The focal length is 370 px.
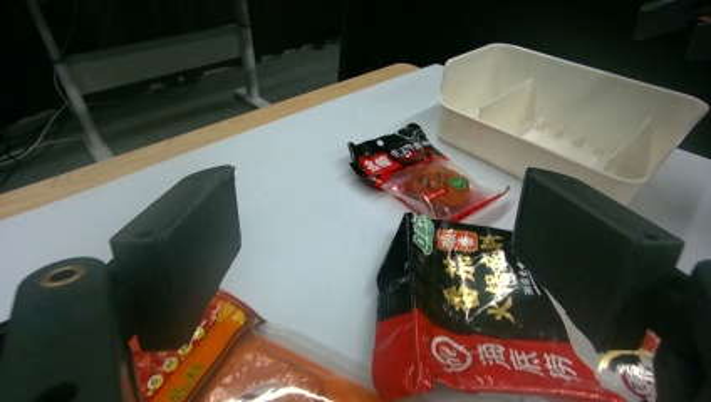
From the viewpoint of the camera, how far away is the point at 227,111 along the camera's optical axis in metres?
1.854

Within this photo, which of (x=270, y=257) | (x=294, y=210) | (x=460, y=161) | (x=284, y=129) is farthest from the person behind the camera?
(x=284, y=129)

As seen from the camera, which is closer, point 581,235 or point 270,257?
point 581,235

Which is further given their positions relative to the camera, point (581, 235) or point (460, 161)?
point (460, 161)

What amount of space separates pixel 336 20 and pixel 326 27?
0.317 feet

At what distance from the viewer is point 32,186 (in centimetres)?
37.7

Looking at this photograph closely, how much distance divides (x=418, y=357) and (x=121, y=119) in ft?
6.527

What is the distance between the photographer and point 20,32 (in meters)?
1.520

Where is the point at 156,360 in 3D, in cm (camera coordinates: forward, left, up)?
(22.0, 12.1, -9.7)

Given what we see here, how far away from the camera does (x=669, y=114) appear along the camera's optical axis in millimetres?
376

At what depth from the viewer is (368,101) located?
0.536 m

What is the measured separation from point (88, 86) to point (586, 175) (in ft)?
5.714

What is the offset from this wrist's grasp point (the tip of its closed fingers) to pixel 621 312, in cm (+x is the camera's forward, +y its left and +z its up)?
(-3.6, -4.8, -2.7)

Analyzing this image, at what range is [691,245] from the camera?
336 mm

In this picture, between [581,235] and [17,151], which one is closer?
[581,235]

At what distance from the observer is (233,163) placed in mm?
398

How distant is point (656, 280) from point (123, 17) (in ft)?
7.129

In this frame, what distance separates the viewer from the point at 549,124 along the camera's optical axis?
46.5cm

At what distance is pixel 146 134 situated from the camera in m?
1.656

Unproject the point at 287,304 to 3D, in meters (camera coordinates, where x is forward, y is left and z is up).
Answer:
(0.267, 0.050, -0.075)

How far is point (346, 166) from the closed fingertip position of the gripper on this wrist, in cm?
30.0

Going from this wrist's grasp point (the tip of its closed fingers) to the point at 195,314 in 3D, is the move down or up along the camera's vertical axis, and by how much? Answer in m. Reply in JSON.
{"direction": "down", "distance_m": 0.028}

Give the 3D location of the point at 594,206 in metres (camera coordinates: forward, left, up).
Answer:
(0.077, -0.051, -0.001)

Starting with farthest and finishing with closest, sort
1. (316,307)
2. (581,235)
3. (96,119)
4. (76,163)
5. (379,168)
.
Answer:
1. (96,119)
2. (76,163)
3. (379,168)
4. (316,307)
5. (581,235)

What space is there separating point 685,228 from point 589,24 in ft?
2.181

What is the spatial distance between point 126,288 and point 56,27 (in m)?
2.092

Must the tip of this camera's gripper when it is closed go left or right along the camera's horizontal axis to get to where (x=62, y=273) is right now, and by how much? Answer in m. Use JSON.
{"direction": "left", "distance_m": 0.051}
